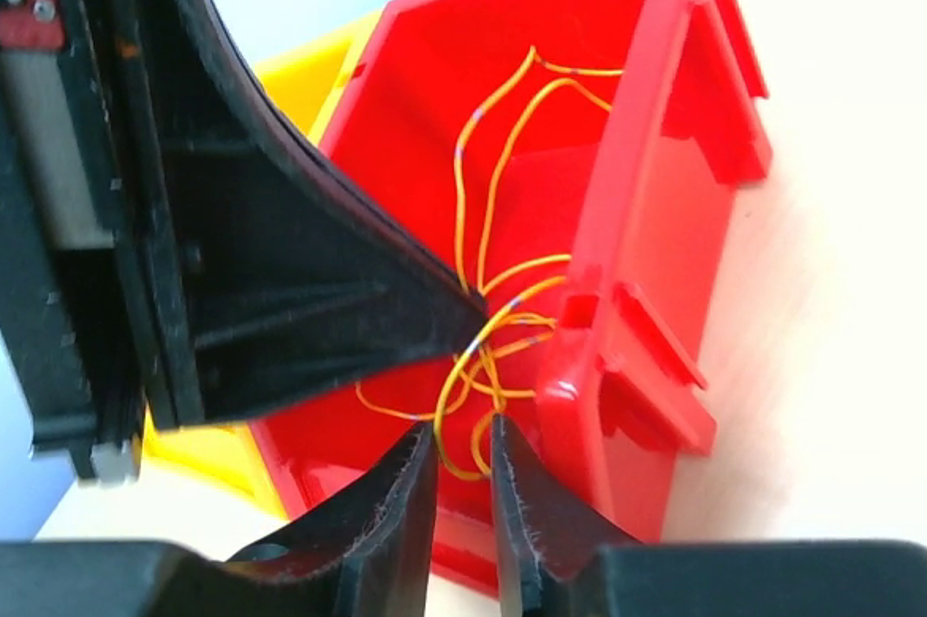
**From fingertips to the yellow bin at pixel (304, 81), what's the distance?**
179 millimeters

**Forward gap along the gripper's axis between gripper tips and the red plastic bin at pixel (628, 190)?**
21 millimeters

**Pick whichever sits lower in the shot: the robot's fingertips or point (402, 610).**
point (402, 610)

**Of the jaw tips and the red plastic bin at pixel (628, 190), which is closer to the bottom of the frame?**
the jaw tips

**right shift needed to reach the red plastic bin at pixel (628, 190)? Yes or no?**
yes

